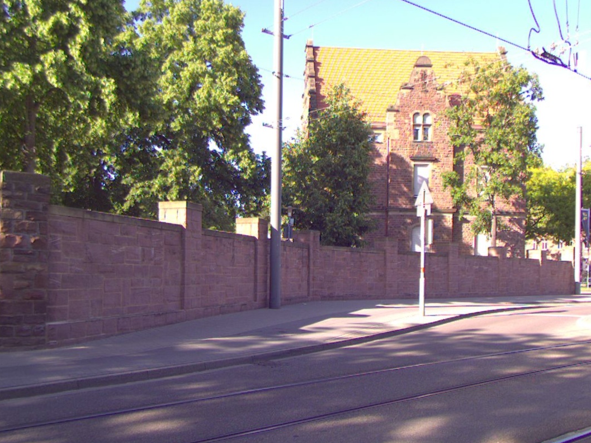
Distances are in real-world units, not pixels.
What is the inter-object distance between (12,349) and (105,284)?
7.51 feet

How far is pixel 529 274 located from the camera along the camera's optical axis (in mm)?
33575

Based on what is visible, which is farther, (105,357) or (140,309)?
(140,309)

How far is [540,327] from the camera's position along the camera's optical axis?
46.2 ft

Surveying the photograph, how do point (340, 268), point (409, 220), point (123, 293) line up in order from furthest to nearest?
point (409, 220) → point (340, 268) → point (123, 293)

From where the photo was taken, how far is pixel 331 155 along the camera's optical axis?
26430 mm

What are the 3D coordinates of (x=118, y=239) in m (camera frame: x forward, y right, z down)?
(10.76, -3.50, 0.34)

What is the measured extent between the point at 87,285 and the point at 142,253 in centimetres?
177

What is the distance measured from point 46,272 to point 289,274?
37.1 feet

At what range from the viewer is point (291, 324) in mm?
12401

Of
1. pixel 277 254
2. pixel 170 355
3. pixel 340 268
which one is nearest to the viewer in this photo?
pixel 170 355

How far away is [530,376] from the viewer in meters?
7.81

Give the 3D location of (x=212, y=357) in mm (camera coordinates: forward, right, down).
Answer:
(8411, -1290, 2033)

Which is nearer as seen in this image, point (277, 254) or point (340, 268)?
point (277, 254)

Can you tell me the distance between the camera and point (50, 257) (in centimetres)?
913

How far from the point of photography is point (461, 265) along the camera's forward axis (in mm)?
28686

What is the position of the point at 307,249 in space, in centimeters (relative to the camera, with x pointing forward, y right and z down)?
(2110, 43, 104)

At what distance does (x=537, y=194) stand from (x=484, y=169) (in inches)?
750

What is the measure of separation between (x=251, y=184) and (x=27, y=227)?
87.5 ft

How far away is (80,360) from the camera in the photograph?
7.62 m

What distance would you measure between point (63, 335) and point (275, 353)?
364 cm

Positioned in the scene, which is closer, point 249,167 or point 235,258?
point 235,258

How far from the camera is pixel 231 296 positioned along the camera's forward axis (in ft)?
49.9
